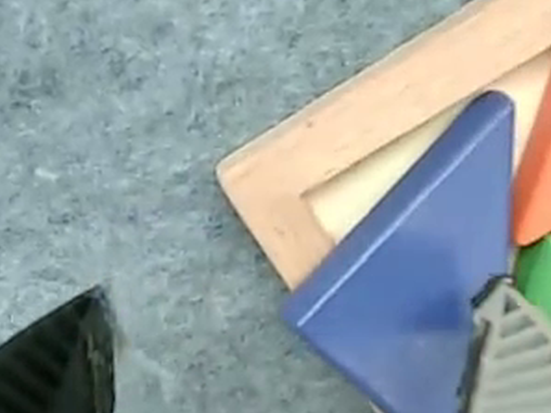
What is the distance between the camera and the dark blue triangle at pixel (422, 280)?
13.3 cm
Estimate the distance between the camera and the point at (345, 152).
12.9 cm
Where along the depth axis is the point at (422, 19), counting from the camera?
13.3 cm
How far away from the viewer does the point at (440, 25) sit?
13.0 cm
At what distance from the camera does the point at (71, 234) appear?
14.0 cm
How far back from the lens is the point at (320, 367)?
15.2 cm
